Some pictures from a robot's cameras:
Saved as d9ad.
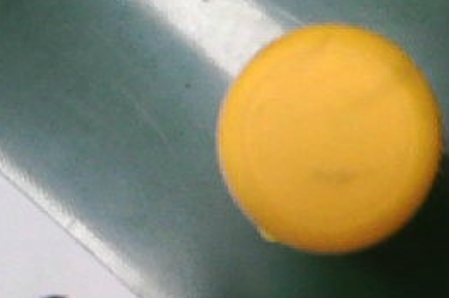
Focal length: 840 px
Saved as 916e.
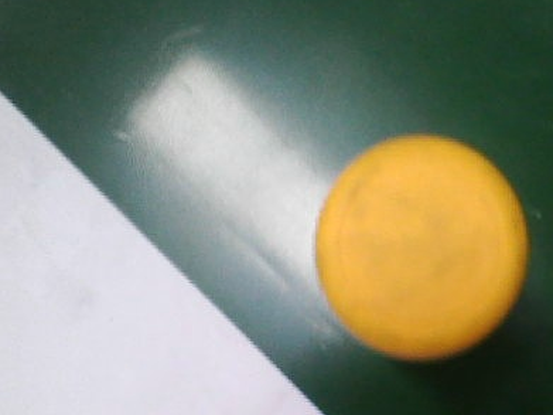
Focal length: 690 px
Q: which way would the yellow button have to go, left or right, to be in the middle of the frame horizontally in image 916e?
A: Left.
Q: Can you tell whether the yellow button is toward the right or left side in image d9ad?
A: Right.
